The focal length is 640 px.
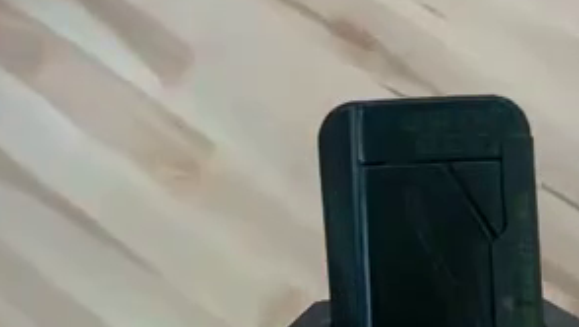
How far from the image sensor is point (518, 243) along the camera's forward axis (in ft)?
0.285

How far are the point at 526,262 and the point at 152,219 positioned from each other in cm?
35.6

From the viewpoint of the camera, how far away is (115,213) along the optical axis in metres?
0.430

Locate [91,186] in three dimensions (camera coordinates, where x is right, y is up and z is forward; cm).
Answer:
(-12.7, -1.6, 43.8)

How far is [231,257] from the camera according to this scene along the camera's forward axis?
1.319ft

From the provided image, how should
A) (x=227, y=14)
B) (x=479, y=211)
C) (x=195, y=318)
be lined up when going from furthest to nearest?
(x=227, y=14) → (x=195, y=318) → (x=479, y=211)

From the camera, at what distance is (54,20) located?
0.471 metres

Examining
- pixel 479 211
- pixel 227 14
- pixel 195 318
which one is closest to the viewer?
pixel 479 211

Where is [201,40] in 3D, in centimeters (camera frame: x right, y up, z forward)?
(-5.5, 7.8, 43.6)

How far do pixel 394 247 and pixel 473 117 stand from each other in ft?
0.072

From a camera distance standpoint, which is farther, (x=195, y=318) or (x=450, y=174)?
(x=195, y=318)

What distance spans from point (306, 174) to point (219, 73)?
0.289ft

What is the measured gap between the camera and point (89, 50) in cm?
45.9

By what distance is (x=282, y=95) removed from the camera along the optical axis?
0.413m

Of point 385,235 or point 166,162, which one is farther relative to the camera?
point 166,162

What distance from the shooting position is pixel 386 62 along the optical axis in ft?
1.306

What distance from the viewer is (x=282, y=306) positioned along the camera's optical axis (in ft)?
1.269

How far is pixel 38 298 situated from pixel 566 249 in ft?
1.092

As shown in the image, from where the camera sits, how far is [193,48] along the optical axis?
437 millimetres

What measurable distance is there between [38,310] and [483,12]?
0.339 m

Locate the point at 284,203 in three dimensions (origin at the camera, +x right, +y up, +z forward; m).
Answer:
(-0.002, -0.025, 0.399)

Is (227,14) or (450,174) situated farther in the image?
(227,14)

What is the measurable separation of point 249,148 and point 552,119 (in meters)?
0.185
